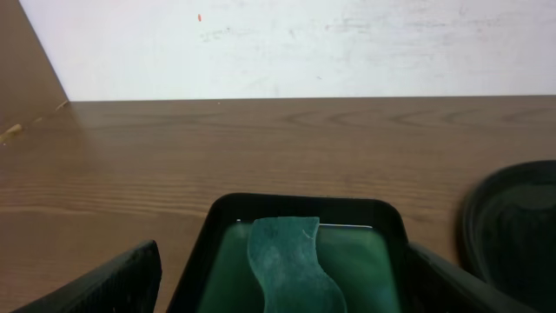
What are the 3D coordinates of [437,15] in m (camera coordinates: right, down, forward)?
(0.284, -0.256, 0.506)

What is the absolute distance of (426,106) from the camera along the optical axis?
0.554 metres

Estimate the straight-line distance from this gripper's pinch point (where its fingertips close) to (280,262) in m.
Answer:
0.161

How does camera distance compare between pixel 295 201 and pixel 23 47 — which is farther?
pixel 23 47

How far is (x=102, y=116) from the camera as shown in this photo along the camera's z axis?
59.0cm

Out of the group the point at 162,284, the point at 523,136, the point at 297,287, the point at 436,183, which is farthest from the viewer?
the point at 523,136

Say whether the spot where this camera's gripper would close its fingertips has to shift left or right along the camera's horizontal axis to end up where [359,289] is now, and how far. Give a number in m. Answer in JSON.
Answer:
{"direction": "right", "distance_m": 0.070}

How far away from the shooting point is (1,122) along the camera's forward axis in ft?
1.711

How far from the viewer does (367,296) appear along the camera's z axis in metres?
0.241

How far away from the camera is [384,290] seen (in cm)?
24.4

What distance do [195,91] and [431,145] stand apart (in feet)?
1.576

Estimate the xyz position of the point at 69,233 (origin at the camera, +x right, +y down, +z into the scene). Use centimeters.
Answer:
(-24.4, 8.9, 32.2)

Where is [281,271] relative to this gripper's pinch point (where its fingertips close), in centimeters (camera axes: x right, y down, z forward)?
(0.2, 6.4, 14.3)

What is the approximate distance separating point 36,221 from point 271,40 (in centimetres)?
46.6

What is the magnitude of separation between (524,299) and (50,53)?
86.0 cm

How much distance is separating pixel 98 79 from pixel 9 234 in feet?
1.352

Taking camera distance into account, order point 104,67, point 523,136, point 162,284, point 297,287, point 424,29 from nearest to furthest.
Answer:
1. point 297,287
2. point 162,284
3. point 523,136
4. point 424,29
5. point 104,67

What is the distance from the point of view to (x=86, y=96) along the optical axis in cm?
65.7

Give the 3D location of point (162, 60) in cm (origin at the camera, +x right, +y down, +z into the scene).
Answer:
(-25.0, -20.3, 59.2)

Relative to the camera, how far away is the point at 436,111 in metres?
0.530

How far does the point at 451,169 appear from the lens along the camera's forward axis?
0.388 metres

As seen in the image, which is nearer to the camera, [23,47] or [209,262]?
[209,262]

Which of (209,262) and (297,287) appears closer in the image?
(297,287)

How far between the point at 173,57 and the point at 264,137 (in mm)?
283

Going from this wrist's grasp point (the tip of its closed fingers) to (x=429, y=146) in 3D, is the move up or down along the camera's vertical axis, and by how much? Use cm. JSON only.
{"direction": "up", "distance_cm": 5.0}

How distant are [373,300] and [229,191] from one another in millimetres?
212

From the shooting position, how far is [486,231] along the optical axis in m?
0.288
